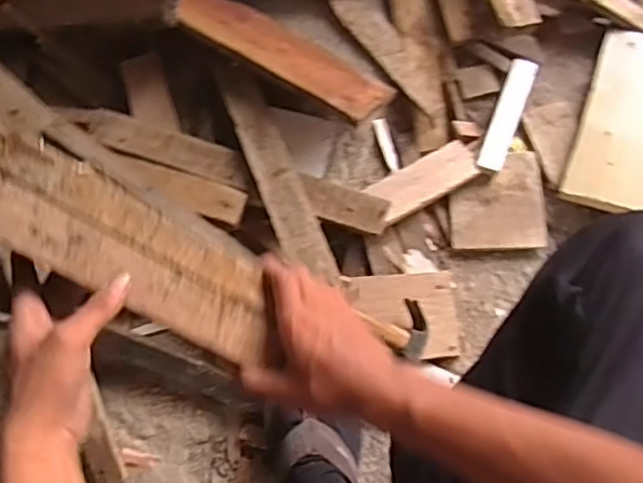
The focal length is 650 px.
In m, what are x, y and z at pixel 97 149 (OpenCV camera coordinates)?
(-0.263, -0.108, 0.759)

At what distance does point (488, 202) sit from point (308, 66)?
0.941 feet

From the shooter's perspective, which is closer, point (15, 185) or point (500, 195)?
point (15, 185)

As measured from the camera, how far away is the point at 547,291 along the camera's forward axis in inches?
21.60

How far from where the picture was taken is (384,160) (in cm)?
86.0

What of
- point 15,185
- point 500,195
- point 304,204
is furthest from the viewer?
point 500,195

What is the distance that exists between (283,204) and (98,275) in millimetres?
320

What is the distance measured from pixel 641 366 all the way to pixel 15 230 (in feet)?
1.535

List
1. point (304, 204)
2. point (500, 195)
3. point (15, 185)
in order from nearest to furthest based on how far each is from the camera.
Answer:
point (15, 185), point (304, 204), point (500, 195)

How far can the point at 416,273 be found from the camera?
0.795m

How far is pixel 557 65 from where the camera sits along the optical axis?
0.894 meters

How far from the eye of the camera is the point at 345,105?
0.763m

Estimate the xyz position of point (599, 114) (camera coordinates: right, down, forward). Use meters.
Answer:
(0.360, -0.164, 0.838)

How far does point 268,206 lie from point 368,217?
121mm

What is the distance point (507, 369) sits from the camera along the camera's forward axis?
1.866 feet

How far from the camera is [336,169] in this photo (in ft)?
2.726

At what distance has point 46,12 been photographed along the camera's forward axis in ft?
2.618

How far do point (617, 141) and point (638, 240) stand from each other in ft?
1.133

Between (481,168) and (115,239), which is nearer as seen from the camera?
(115,239)

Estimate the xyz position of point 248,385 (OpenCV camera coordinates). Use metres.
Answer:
(-0.057, 0.113, 0.505)

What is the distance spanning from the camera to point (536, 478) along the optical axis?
0.380 m

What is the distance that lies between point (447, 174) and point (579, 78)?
0.240 meters

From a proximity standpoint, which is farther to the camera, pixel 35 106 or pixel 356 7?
pixel 356 7
